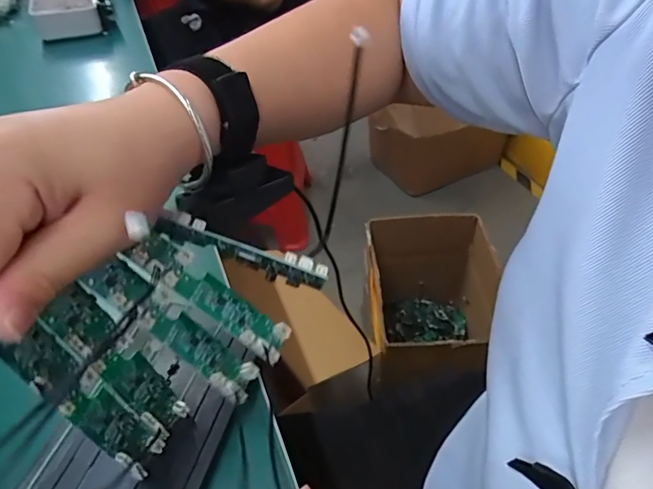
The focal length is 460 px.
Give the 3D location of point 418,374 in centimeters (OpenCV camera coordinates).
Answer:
(15.2, 21.5, 76.3)

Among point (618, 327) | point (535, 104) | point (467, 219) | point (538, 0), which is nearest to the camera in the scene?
point (618, 327)

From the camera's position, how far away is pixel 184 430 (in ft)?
0.907

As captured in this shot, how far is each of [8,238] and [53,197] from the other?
0.022 m

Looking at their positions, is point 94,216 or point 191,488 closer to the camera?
point 94,216

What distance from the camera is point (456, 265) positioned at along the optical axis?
1096mm

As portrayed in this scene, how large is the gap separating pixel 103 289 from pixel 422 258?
91.0 centimetres

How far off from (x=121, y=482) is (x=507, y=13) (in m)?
0.340

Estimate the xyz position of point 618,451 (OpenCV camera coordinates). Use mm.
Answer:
(120, 85, 190)

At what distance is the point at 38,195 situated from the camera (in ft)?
0.592

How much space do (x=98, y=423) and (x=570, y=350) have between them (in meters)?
0.232

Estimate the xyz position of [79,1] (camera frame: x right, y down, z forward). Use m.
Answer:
(-0.420, -0.413, 0.784)

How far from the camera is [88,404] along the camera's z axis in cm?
22.8

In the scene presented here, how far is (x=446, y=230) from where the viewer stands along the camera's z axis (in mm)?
1014

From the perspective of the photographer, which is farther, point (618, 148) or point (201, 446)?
point (201, 446)

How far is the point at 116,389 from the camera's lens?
0.240 m

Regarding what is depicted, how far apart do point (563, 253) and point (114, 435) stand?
0.248 metres

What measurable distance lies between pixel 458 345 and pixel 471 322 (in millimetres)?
292

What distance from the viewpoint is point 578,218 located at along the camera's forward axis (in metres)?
0.230

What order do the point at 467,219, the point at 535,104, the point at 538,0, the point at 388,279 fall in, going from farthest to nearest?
1. the point at 388,279
2. the point at 467,219
3. the point at 535,104
4. the point at 538,0

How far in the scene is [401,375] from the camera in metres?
0.767

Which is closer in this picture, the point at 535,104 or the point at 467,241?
the point at 535,104

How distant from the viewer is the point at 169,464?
0.864 feet
